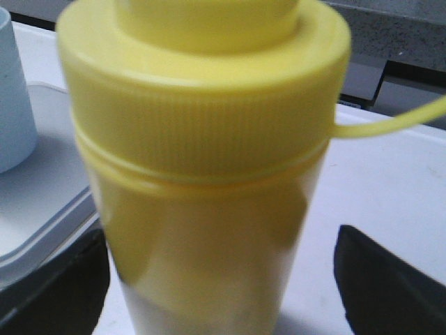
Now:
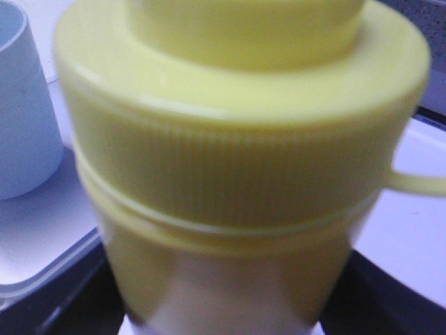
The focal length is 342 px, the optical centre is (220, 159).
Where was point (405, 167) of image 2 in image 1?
hidden
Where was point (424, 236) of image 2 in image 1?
[340, 179]
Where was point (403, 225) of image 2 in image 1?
[323, 175]
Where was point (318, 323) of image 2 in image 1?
on the gripper
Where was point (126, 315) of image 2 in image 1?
on the gripper
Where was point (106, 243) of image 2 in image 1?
on the gripper
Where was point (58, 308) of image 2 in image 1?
on the gripper
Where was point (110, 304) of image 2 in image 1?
on the gripper
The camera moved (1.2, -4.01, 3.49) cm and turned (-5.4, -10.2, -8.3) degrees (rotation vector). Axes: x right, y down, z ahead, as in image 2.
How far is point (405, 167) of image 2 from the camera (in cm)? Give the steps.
In image 1: hidden, so can't triangulate
Estimated depth ≈ 26.0 cm
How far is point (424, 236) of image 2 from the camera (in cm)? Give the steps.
In image 1: (340, 179)
Lens distortion: small
With the camera's turn undone = (340, 179) rotated by (5.4, 10.2, 8.3) degrees = (411, 170)
Shift in y = 170 − 236 = -66 px
Pixels from centre = 170 − 159 = 11 px
Depth = (focal length × move down − pixels from centre × move ahead) / shift = (342 × (-4.01) − 11 × 3.49) / (-66) = (-1371.42 − 38.39) / (-66) = -1409.81 / (-66) = 21.4 cm
